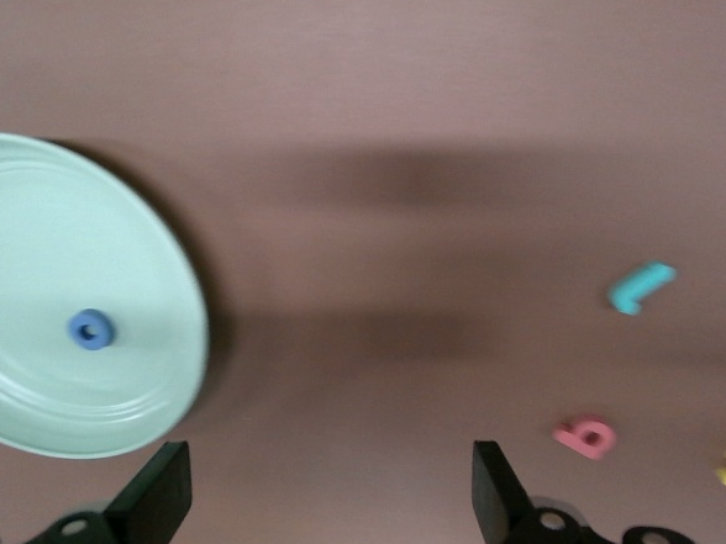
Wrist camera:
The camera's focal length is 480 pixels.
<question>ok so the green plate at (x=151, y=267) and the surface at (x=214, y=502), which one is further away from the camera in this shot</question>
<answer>The surface at (x=214, y=502).</answer>
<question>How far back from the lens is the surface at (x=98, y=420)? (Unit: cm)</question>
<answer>30.3 cm.</answer>
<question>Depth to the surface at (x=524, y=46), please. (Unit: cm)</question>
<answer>22.5 cm.</answer>
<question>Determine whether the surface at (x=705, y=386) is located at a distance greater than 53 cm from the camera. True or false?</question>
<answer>False.</answer>
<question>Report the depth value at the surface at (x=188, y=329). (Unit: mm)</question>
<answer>275 mm.</answer>
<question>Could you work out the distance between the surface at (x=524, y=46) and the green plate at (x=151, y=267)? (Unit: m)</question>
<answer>0.228 m.</answer>
